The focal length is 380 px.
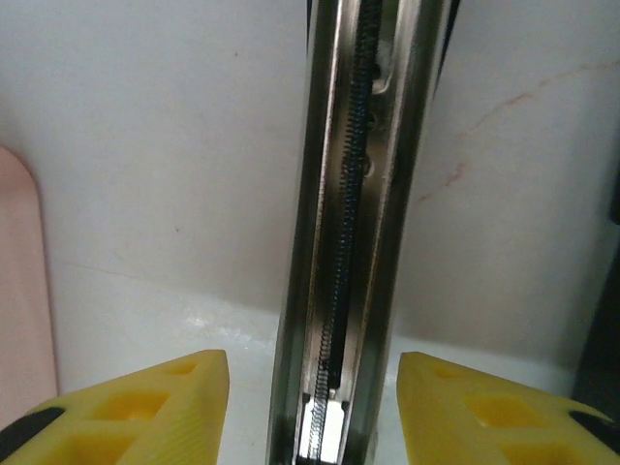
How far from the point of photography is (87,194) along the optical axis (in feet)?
0.360

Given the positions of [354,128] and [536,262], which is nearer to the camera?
[354,128]

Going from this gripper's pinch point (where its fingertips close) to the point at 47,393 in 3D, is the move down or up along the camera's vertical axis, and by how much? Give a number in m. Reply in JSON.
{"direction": "down", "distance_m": 0.019}

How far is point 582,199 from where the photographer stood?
0.283 feet

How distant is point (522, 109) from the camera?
8.4 cm

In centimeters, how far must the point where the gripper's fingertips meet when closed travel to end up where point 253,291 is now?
2.8

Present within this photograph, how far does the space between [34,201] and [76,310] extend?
37 millimetres

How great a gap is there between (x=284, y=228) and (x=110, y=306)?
0.207 ft

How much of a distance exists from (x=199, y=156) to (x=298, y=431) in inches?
2.83

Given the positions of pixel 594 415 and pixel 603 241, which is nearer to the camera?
pixel 594 415

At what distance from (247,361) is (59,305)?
0.064 meters

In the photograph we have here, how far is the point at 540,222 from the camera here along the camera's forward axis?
0.292ft

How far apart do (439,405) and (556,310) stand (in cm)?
4.9

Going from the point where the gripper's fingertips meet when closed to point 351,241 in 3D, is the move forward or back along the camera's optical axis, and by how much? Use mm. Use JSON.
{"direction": "back", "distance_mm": 21}

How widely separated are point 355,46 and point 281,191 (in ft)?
0.139

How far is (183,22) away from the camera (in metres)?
0.092

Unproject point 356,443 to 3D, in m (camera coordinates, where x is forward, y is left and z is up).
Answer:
(0.084, -0.011, -0.047)

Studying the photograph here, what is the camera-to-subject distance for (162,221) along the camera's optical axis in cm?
10.7

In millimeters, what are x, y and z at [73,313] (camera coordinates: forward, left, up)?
(122, 76, -26)

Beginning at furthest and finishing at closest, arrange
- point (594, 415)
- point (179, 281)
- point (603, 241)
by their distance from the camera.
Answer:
1. point (179, 281)
2. point (603, 241)
3. point (594, 415)

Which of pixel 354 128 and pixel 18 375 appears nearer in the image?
pixel 354 128

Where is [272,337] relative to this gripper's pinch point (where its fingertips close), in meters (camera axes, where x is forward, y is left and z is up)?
(0.017, 0.012, 0.003)

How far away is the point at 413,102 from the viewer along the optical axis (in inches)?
2.63

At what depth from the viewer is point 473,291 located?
0.096 metres

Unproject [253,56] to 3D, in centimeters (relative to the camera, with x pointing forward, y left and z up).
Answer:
(9.1, 1.3, 4.2)

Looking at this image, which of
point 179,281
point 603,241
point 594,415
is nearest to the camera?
point 594,415

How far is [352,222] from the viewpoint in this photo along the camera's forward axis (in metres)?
0.072
